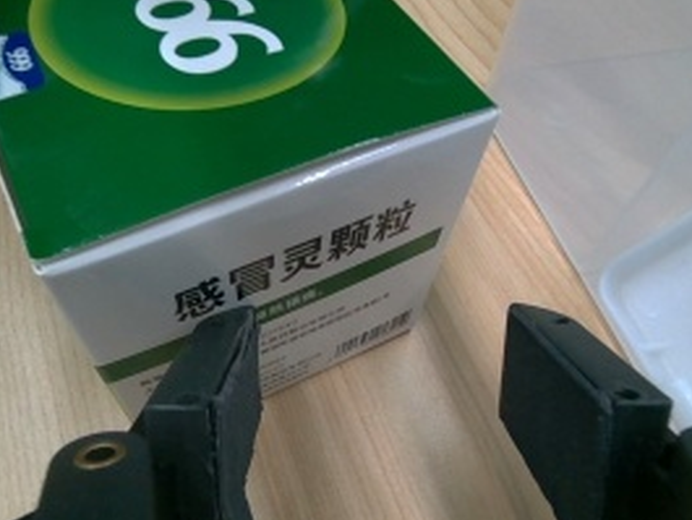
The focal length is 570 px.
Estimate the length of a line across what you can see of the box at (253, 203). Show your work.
Actual size: about 6.5 cm
Endpoints: (11, 203), (460, 203)
Size in pixels = 460 - 11 = 449 px
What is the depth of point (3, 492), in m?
0.129
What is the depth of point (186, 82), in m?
0.075
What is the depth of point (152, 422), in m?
0.067
